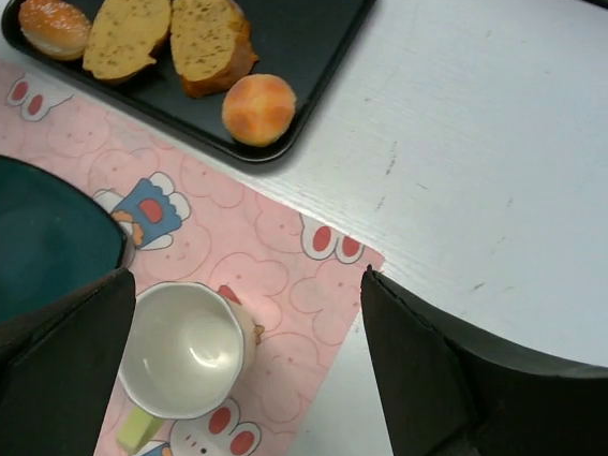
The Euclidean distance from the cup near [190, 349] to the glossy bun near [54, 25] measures 13 inches.
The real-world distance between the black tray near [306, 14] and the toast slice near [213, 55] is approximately 4 inches.
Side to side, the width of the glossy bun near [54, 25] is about 3 inches.
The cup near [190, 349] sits 14 inches from the camera.
